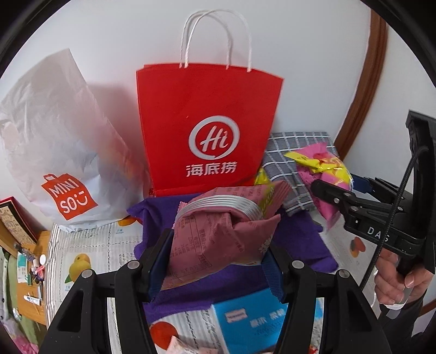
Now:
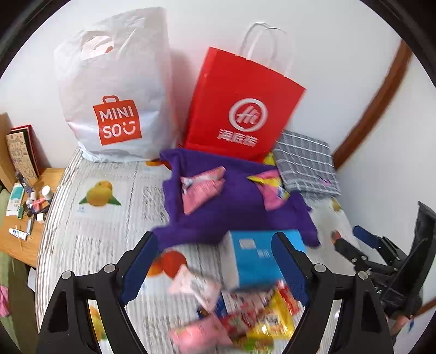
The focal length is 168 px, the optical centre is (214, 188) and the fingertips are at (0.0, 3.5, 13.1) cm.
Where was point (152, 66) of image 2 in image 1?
[65, 132]
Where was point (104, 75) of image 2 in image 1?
[29, 160]
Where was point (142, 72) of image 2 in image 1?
[59, 143]
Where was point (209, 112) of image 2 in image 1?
[164, 151]
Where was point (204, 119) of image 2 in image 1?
[160, 161]
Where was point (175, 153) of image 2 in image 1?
[142, 209]
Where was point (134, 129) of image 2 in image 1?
[87, 199]
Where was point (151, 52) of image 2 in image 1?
[55, 116]
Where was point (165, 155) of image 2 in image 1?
[133, 213]
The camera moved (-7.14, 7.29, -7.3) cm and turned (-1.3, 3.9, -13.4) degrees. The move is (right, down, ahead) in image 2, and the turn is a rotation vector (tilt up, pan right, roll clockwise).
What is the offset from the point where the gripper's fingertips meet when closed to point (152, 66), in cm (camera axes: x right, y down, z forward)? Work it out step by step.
Same point in image 1: (65, 132)
Lens distortion: too large to triangulate
Depth by eye ≈ 19.1 cm
Right of the camera ≈ -9.4 cm
Down from the camera ≈ -18.6 cm
From the fingertips = (right, down, depth) − fingertips = (-9.4, -18.6, 19.1) − (0.0, 3.5, 13.1) = (-9.4, -22.1, 6.0) cm
Between the fingers? no
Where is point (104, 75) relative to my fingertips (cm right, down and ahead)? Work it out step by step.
Same point in image 1: (29, 160)
Lens distortion: too large to triangulate
Depth by eye ≈ 16.9 cm
Right of the camera ≈ -16.8 cm
Down from the camera ≈ -17.2 cm
From the fingertips = (right, down, depth) − fingertips = (-16.8, -17.2, 16.9) − (0.0, 3.5, 13.1) = (-16.8, -20.7, 3.8) cm
Between the fingers? no
